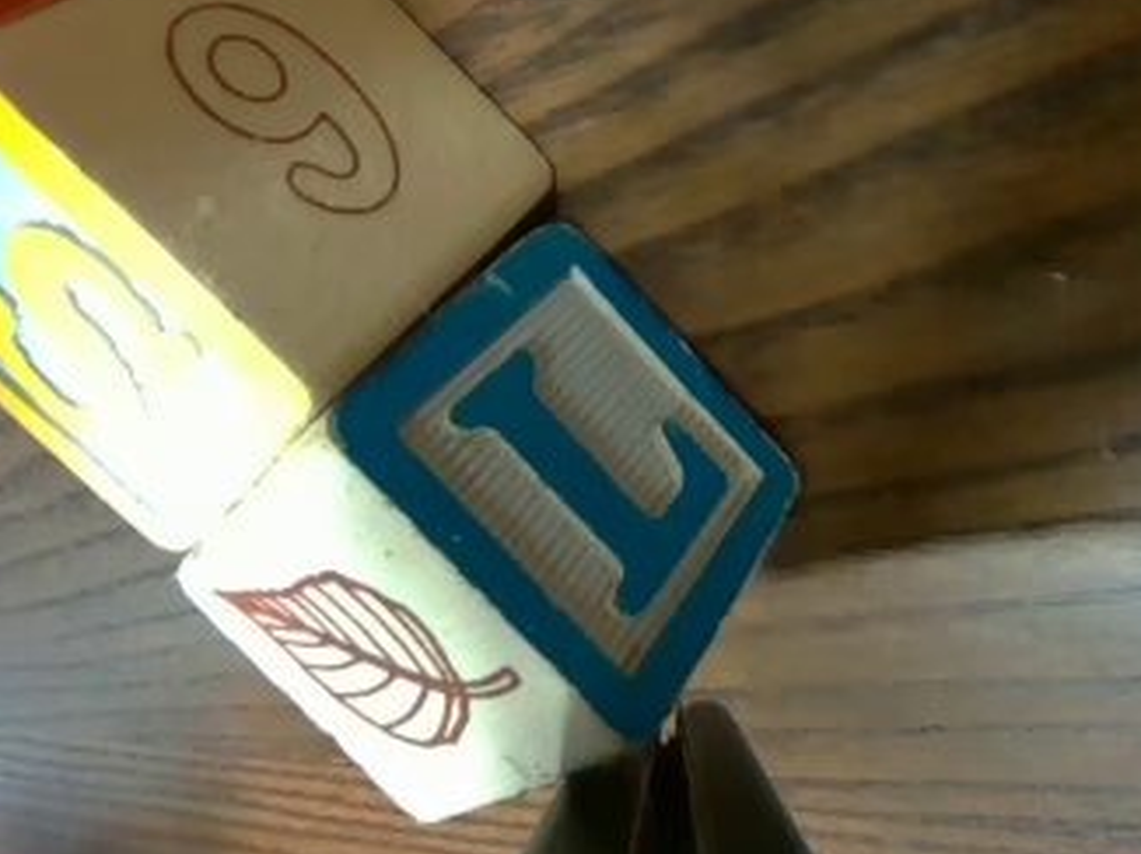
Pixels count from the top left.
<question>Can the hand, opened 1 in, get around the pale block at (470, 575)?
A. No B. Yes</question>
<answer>A</answer>
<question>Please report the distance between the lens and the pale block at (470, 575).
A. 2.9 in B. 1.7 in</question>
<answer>A</answer>
